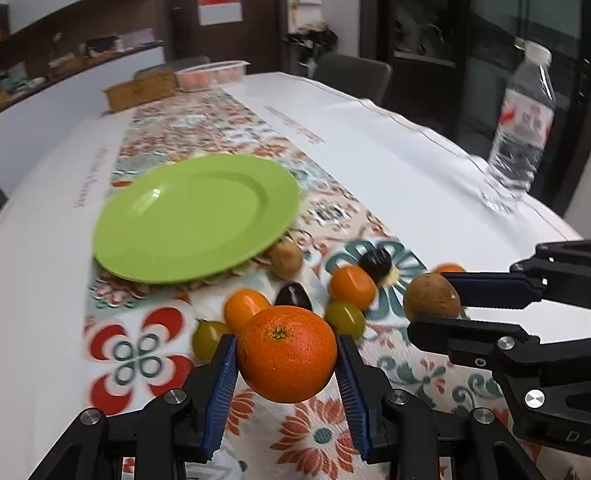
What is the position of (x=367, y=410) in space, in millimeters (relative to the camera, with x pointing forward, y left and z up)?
(73, -22, -49)

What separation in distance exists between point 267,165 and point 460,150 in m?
0.355

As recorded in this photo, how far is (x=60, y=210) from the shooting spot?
33.5 cm

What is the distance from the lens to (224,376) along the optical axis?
3.41 inches

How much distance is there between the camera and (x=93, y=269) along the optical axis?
0.784 feet

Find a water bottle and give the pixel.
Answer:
(521,122)

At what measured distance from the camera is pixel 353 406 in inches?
3.25

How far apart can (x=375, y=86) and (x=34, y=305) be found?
0.807 m

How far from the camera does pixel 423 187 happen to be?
34.4 cm

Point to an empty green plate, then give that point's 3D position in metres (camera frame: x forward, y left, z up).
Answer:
(199,218), at (0.285, 0.096, 0.023)

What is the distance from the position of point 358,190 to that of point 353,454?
0.271 metres

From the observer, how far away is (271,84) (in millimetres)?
886

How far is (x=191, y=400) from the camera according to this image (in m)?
0.071

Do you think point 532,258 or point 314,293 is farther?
point 314,293

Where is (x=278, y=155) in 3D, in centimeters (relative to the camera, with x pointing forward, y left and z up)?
(40.7, 2.3, 12.1)

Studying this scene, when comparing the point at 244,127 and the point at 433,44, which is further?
the point at 433,44

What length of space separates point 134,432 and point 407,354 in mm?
169

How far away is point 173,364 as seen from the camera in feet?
0.558

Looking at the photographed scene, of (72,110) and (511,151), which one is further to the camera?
(72,110)
